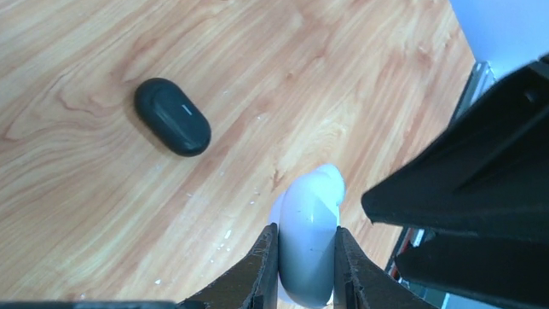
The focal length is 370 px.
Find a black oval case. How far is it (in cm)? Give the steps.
Location: (168, 112)
Edge pixels: (142, 83), (203, 151)
Size in the image = √((203 − 142)² + (151 − 83)²) = 91 px
True size ≈ 6.6 cm
Depth = focal length × true size / size in the image = 370 × 6.6 / 91 = 26.8 cm
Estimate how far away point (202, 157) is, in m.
0.317
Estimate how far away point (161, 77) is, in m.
0.297
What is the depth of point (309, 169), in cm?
40.2
